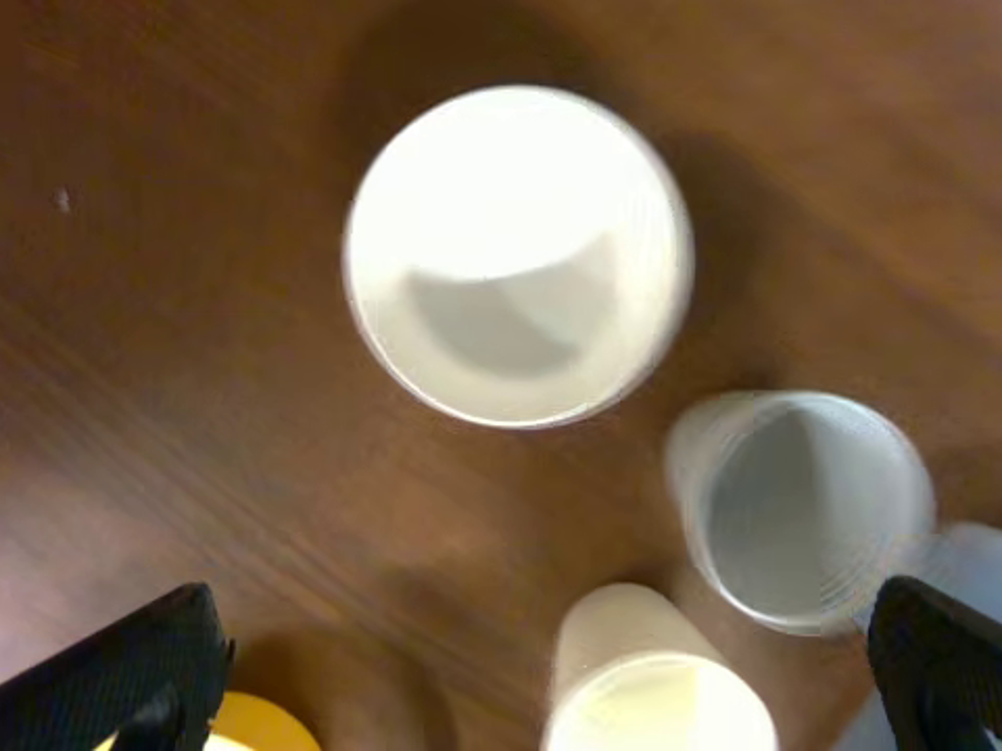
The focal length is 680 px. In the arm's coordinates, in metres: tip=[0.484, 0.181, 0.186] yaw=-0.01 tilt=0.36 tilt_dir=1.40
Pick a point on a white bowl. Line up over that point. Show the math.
White bowl: pixel (518, 238)
Where the gripper would land: (528, 431)
Offset right in the picture ~ -0.004 m
Offset up in the picture ~ 0.072 m
Picture right, in the arm's axes = (cos(yaw), sin(yaw)) = (cos(-0.01), sin(-0.01)) = (1.000, -0.010)
Picture up, in the arm's axes = (-sin(yaw), cos(yaw)) = (0.010, 1.000)
Move = offset right * picture right + offset up * picture up = -0.004 * (1.000, -0.010) + 0.072 * (0.010, 1.000) = (-0.003, 0.072) m
Goal = tip + move = (0.484, 0.181) + (-0.003, 0.072) = (0.481, 0.253) m
Distance to move = sqrt((-0.003)**2 + 0.072**2) = 0.072 m
Lined up already (within 0.02 m)? 0.072 >= 0.02, so no
